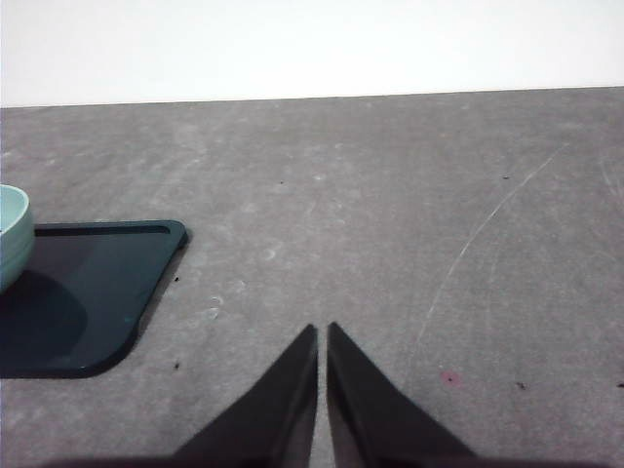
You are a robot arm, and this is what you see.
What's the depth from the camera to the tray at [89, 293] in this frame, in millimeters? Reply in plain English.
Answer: The range from the camera to the tray at [89, 293] is 316 mm.
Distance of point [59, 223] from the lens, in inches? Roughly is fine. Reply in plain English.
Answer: The distance between the lens and point [59, 223] is 16 in.
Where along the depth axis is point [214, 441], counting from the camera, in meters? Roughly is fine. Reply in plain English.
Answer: Point [214, 441] sits 0.07 m from the camera.
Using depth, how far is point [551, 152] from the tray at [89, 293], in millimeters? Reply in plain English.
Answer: A string stretched from point [551, 152] to the tray at [89, 293] would measure 463 mm.
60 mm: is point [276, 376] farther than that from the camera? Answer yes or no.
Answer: yes
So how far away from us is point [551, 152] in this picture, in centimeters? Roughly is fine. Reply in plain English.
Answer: Point [551, 152] lies at roughly 48 cm from the camera.
